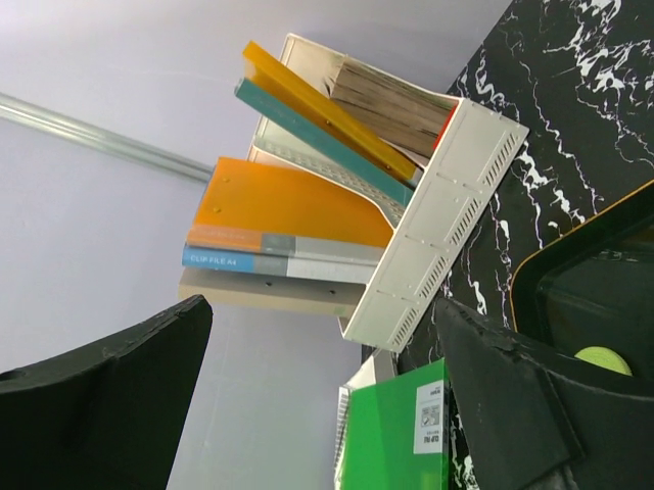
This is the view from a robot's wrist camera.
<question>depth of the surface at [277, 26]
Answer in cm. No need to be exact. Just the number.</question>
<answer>60</answer>
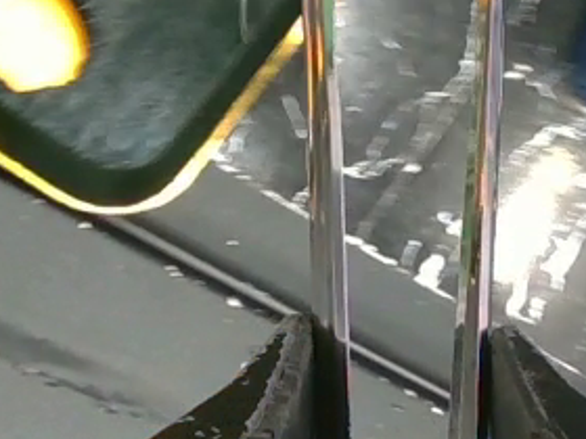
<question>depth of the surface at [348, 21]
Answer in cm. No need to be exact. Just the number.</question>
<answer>30</answer>
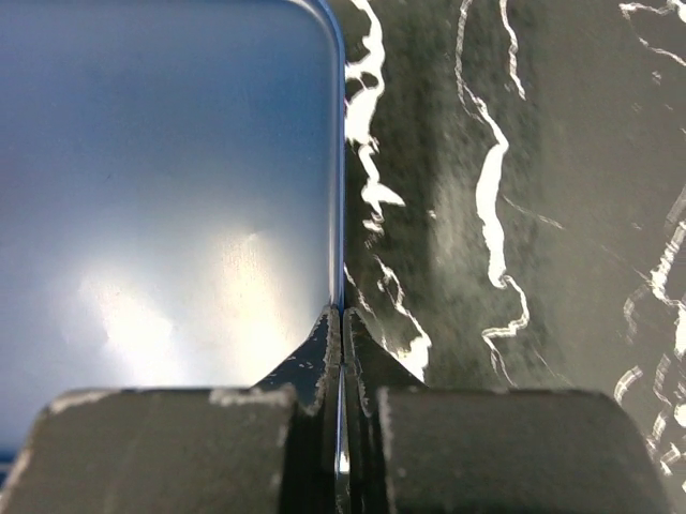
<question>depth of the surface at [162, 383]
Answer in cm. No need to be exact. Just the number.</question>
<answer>16</answer>
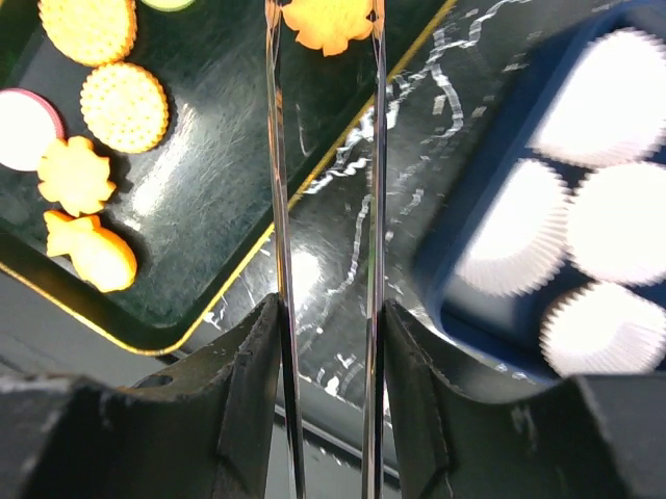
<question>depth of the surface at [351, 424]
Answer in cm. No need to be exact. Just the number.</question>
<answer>30</answer>
